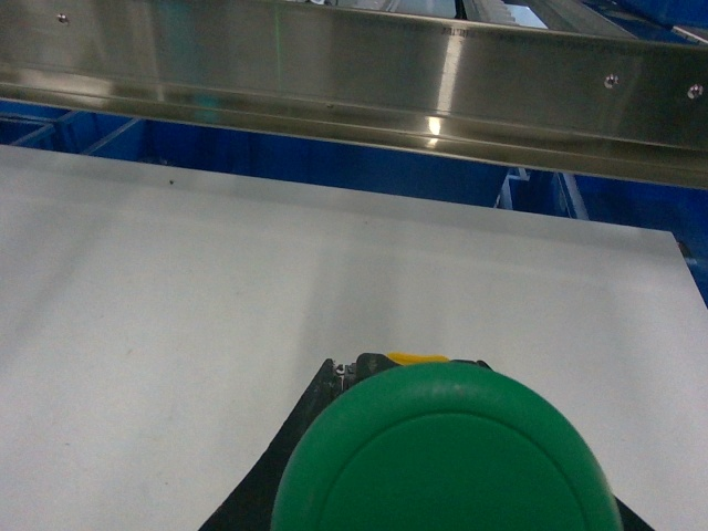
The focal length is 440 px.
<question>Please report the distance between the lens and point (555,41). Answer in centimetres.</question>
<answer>29.7 cm</answer>
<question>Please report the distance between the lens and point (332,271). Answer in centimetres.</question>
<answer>38.0 cm</answer>
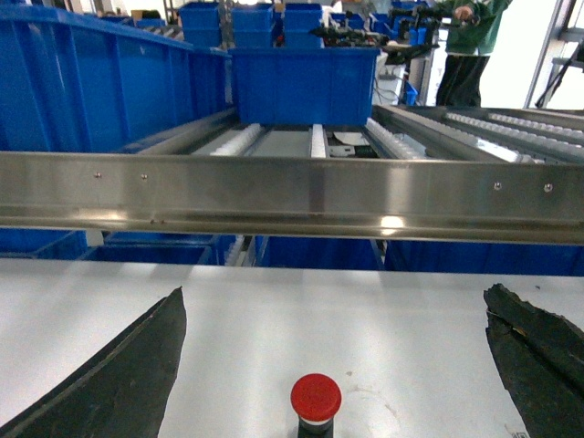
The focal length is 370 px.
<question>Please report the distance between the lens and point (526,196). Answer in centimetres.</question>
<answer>41.4 cm</answer>
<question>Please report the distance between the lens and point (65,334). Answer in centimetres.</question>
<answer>41.5 cm</answer>
